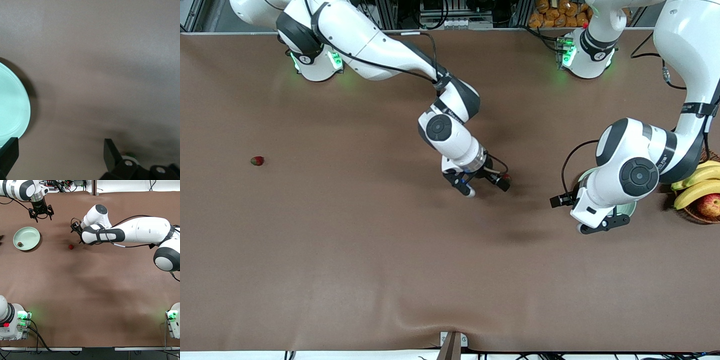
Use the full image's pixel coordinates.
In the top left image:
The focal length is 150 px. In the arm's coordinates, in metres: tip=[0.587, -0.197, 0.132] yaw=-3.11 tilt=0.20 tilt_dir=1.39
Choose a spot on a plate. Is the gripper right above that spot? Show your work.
Plate: at (6, 112)
Spot straight below the gripper: (68, 103)
Offset right in the image ≈ -0.131 m
Offset up in the image ≈ -0.019 m
Image right, in the arm's axes = (cos(yaw), sin(yaw)) = (cos(-3.11), sin(-3.11)) = (-1.000, -0.032)
Image up, in the arm's axes = (-sin(yaw), cos(yaw)) = (0.032, -1.000)
Move = offset right * image right + offset up * image up = -0.131 * (-1.000, -0.032) + (-0.019) * (0.032, -1.000) = (0.130, 0.023) m
New position = tip + move = (0.587, -0.197) + (0.130, 0.023) = (0.717, -0.174) m
Distance to move = sqrt(0.130^2 + 0.023^2) = 0.132 m
Lined up (within 0.02 m)? 0.132 >= 0.02, so no
